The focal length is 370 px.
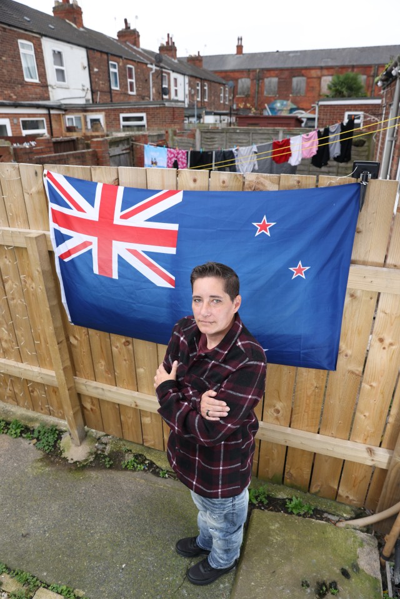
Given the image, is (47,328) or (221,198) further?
(47,328)

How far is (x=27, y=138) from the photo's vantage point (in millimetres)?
10094

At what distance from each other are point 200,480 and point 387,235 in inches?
68.2

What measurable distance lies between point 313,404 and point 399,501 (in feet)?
2.91

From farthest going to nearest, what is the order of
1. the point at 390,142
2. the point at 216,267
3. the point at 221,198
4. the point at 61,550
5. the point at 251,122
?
the point at 251,122
the point at 390,142
the point at 61,550
the point at 221,198
the point at 216,267

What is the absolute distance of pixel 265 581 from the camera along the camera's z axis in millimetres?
2408

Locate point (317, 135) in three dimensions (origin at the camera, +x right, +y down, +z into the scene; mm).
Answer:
(3237, -4523, 10219)

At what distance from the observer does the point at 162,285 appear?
2.58 m

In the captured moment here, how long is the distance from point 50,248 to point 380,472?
10.1ft

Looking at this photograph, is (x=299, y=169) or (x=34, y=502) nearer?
(x=34, y=502)

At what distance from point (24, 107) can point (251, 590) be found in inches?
786

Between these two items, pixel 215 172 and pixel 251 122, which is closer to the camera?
pixel 215 172

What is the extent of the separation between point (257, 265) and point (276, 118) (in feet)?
82.0

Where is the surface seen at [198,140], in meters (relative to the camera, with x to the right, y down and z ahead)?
(-0.07, -6.92, 16.06)

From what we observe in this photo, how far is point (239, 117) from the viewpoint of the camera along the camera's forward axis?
80.5 feet

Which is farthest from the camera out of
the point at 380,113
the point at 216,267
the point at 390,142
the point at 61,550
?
the point at 380,113

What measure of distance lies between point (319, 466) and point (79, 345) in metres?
2.30

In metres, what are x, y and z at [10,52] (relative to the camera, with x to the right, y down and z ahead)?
(-9.28, -12.15, 18.16)

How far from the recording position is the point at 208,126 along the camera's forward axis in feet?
70.3

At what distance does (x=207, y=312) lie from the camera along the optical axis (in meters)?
1.69

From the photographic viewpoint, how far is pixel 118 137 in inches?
470

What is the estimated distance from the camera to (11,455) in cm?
352

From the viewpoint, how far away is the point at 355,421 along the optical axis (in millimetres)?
2633
